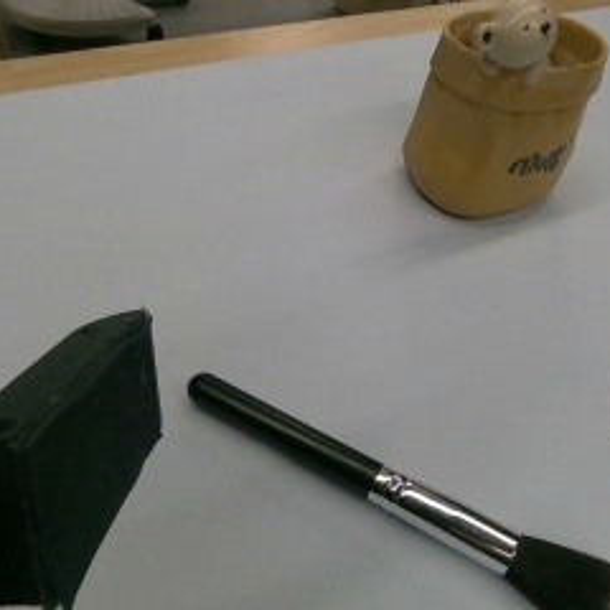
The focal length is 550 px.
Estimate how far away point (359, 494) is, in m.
0.175
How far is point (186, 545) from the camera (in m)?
0.166
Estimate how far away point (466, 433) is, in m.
0.198
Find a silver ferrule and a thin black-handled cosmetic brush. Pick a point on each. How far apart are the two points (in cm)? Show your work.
Silver ferrule: at (433, 512), depth ≈ 16.8 cm
Thin black-handled cosmetic brush: at (562, 578), depth ≈ 15.6 cm
Difference in the image plane ≈ 3.8 cm
Depth difference = 16.8 − 15.6 = 1.2 cm
Total distance = √(difference in the image plane² + depth difference²) = √(3.8² + 1.2²) = 4.0 cm
